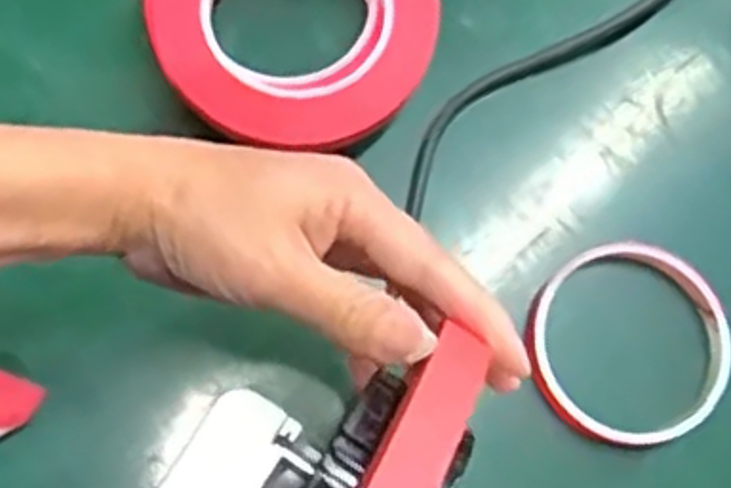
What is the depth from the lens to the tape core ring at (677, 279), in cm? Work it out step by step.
Edges: (633, 241), (634, 450)
Real size across the view ≈ 9.0 cm
Size in pixels = √((634 − 633)² + (450 − 241)²) = 209 px
Focal length ≈ 1090 px
Depth = focal length × real size ÷ size in pixels = 1090 × 9.0 ÷ 209 = 46.9 cm
